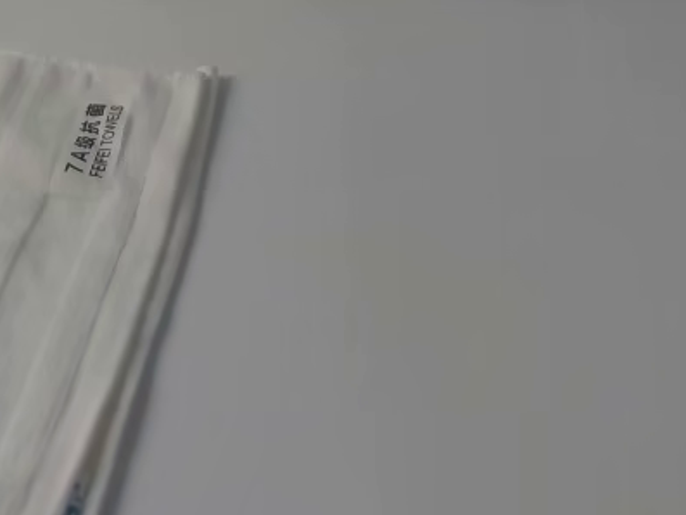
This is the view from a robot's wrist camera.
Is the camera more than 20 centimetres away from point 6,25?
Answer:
Yes
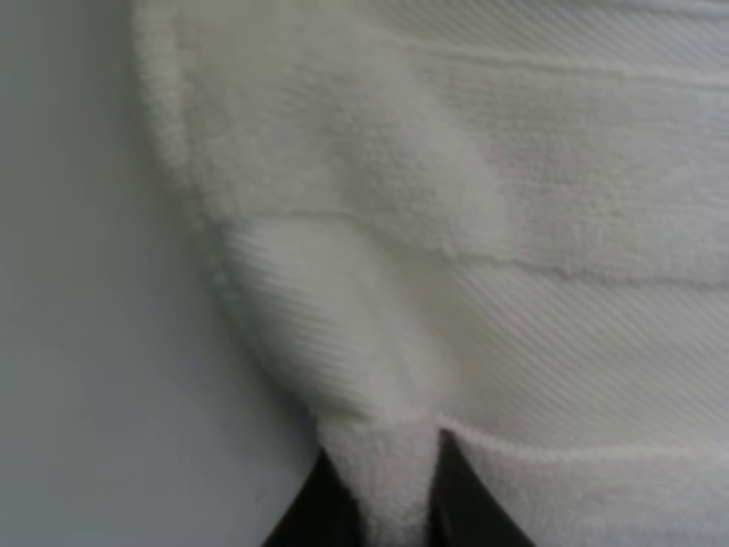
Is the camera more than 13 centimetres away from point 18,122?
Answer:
No
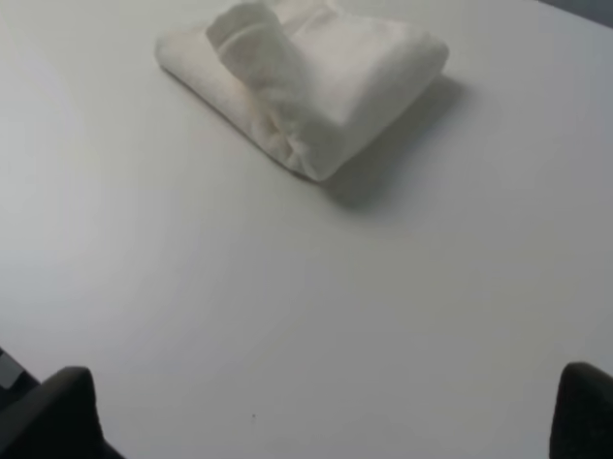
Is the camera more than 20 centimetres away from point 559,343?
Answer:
Yes
